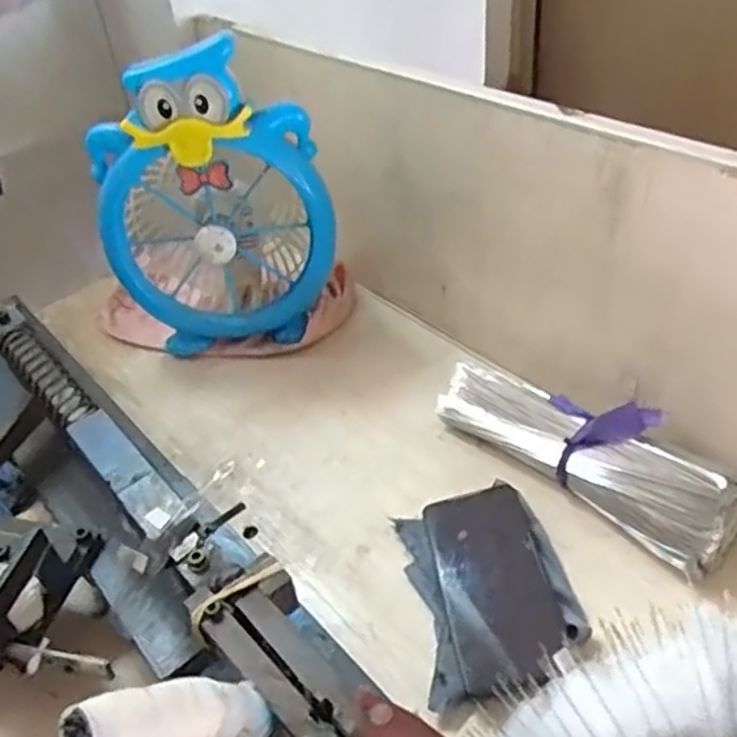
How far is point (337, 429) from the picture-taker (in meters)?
0.701

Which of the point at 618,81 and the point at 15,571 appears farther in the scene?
the point at 618,81

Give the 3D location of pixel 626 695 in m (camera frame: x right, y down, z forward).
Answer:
(0.144, 0.183, 0.411)

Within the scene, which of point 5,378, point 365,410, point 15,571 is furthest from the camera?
point 5,378

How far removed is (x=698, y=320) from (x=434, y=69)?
0.793 m

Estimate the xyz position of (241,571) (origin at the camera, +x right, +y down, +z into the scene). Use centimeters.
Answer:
(-6.9, 11.0, 39.8)

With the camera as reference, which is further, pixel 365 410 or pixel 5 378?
pixel 5 378

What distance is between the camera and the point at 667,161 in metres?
0.496

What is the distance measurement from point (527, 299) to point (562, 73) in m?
1.568

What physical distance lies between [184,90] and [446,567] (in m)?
0.451

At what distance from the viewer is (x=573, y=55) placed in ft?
6.604

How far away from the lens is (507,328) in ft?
2.372

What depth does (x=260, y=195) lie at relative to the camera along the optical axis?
33.29 inches

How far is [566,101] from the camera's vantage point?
206.0 cm

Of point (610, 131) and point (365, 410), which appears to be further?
point (365, 410)

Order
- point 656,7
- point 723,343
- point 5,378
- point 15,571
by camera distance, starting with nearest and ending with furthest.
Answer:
point 15,571 → point 723,343 → point 5,378 → point 656,7

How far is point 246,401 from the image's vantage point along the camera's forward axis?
2.490 feet

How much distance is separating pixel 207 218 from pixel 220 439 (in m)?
0.221

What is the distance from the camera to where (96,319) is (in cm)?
88.2

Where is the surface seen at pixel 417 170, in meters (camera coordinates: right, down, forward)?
(0.048, -0.193, 0.720)

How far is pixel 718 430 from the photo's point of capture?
581 millimetres

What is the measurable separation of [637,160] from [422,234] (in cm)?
28.5

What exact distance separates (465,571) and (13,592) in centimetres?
31.2
